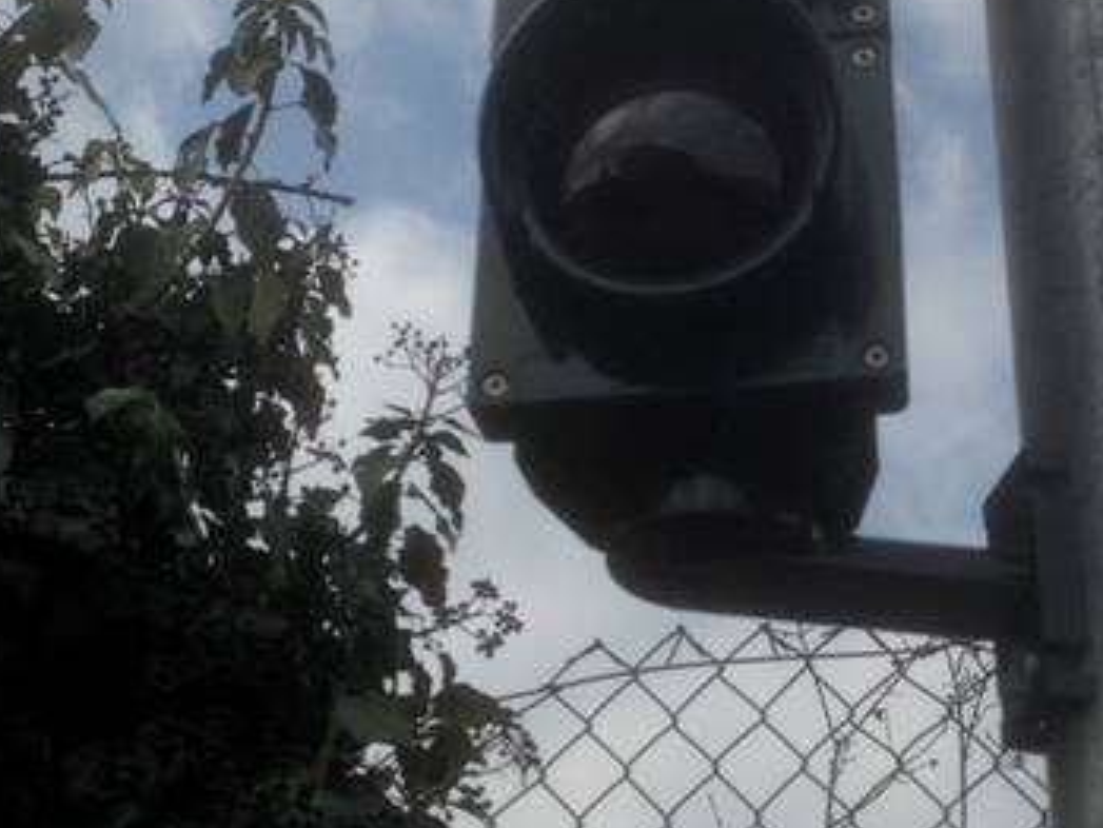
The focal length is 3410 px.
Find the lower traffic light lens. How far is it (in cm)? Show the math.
Position in the image: (662, 127)
Opposite edges: (513, 225), (813, 23)
Size in pixels = sqrt((813 - 513)^2 + (225 - 23)^2) = 362 px
Actual size ≈ 20.5 cm
Depth = focal length * actual size / size in pixels = 3410 * 20.5 / 362 = 193.1 cm
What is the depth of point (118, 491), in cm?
243.0
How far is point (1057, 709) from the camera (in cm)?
179.5
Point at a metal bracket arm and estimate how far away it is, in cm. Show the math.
Position in the image: (911, 592)
Opposite edges: (608, 560), (1082, 611)
Size in pixels = sqrt((1082 - 608)^2 + (611 - 560)^2) = 477 px
Actual size ≈ 26.0 cm
Depth = focal length * actual size / size in pixels = 3410 * 26.0 / 477 = 185.9 cm
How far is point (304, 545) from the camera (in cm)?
246.3
